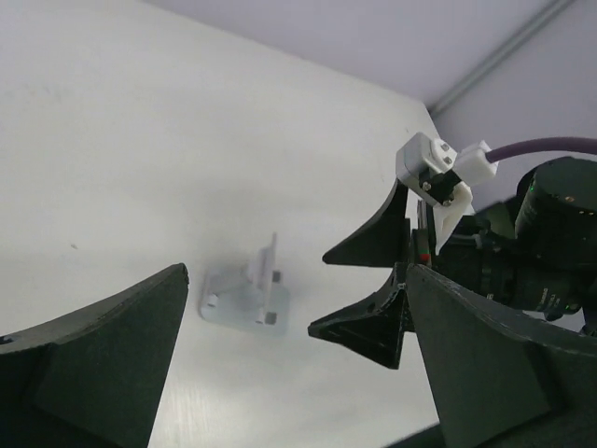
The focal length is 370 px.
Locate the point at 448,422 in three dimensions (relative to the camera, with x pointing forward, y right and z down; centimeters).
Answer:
(10.8, 4.4, 5.7)

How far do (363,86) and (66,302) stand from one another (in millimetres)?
716

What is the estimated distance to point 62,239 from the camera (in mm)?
357

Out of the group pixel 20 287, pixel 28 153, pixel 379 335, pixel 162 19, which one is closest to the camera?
pixel 379 335

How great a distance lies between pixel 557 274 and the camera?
0.26m

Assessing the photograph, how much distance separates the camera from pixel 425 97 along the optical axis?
3.177 ft

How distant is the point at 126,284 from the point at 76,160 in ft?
0.50

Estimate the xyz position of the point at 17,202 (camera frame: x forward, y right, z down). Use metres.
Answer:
(0.351, -0.275, -0.027)

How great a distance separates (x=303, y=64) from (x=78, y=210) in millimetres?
525

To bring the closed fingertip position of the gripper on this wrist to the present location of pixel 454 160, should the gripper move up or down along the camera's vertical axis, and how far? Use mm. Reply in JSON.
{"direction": "up", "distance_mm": 61}

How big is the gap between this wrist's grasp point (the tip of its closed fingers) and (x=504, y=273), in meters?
0.19

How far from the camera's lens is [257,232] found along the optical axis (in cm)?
48.7

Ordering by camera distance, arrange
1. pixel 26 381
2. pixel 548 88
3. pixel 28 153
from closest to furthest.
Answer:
pixel 26 381 → pixel 28 153 → pixel 548 88

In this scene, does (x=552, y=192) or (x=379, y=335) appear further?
(x=379, y=335)

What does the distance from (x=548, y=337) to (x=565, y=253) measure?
0.20 m

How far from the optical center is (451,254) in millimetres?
266

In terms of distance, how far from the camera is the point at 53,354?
0.224 ft

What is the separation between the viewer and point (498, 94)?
87.4 centimetres

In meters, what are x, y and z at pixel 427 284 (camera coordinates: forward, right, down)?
(0.125, 0.043, 0.019)

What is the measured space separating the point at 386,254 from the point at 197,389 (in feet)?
0.76

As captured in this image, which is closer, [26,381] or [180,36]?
[26,381]

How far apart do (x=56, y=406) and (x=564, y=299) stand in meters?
0.30

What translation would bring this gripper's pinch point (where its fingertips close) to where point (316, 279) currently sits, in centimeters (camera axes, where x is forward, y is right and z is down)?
(35.5, 2.3, 5.1)

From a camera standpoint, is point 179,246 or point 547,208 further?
point 179,246

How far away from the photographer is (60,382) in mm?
70

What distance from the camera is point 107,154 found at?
1.387 ft

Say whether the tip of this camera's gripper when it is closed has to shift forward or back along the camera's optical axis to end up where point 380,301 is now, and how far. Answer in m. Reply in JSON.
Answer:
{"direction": "forward", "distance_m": 0.116}
